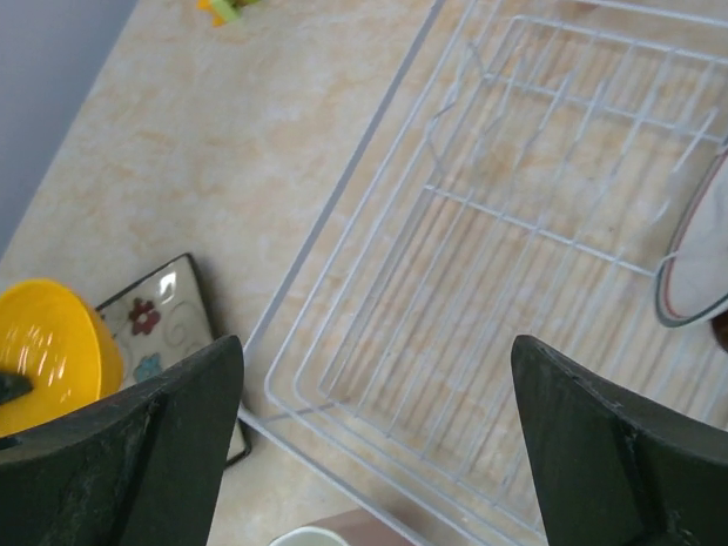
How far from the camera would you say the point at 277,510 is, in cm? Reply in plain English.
The point at 277,510 has a depth from the camera of 42.8 cm.

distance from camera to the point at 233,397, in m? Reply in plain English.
The point at 233,397 sits 0.138 m from the camera.

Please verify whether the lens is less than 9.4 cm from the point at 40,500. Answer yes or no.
yes

